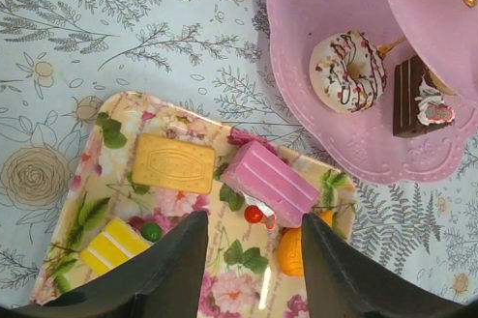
(1) Fingertips: closer than 7 cm to the yellow biscuit near (172,161)?
A. No B. Yes
Solution: A.
(2) Along the gripper's forward direction, how far do the fingertips have left to the donut near (348,76)?
A. 12.0 cm B. 19.1 cm
Solution: B.
(3) Tell me how much farther the gripper must advance to line up with the chocolate slice near (411,72).
A. 14.3 cm B. 23.1 cm
Solution: B.
(4) Which direction and how far sideways to align the fingertips with the donut near (348,76)?
A. 7.2 cm to the right B. 7.2 cm to the left
Solution: A.
(5) In the left-right direction, how far is the chocolate slice near (411,72) from the fingers?
A. 14.0 cm to the right B. 14.0 cm to the left
Solution: A.
